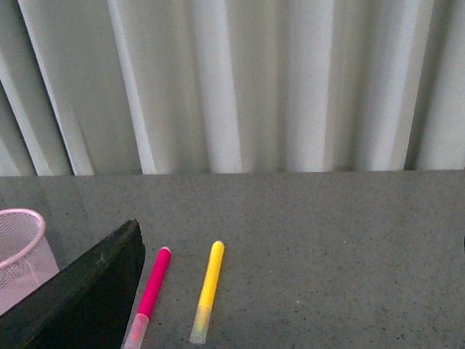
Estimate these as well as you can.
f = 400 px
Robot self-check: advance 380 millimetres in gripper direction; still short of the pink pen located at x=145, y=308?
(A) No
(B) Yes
(A) No
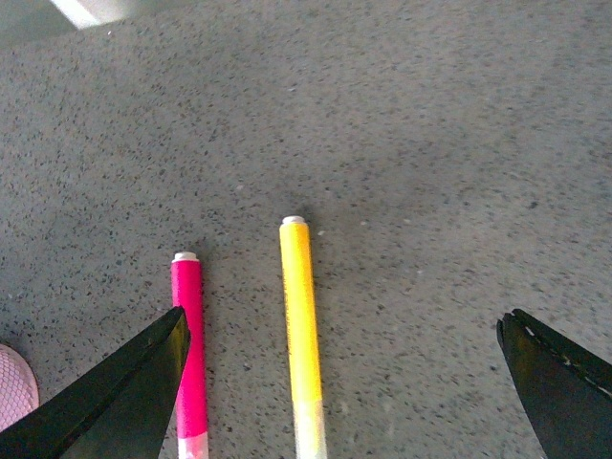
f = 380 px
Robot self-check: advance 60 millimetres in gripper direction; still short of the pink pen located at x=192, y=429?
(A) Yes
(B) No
(B) No
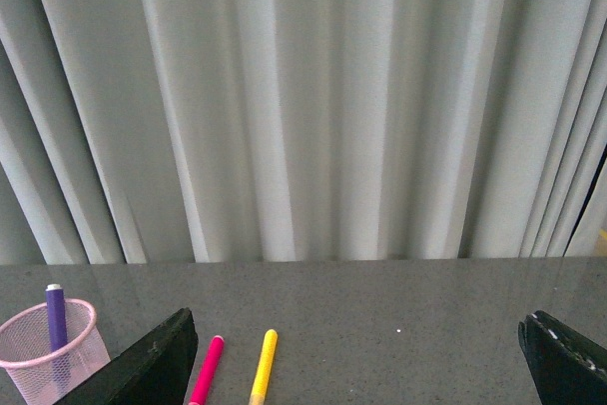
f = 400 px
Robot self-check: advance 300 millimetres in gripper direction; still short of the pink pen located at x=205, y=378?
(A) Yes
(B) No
(B) No
